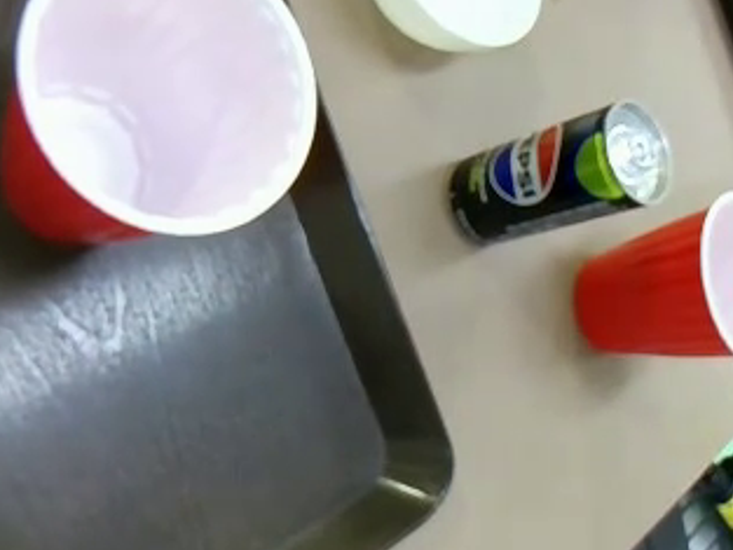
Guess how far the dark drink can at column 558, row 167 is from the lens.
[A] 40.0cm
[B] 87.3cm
A
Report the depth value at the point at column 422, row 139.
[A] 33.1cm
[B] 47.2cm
B
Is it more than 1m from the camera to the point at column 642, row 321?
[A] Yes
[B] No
B
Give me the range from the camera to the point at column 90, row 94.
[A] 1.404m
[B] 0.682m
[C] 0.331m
C
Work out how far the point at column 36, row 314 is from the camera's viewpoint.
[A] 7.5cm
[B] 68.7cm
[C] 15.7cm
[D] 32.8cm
D
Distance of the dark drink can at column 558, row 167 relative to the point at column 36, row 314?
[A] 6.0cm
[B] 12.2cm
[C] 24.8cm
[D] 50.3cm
C
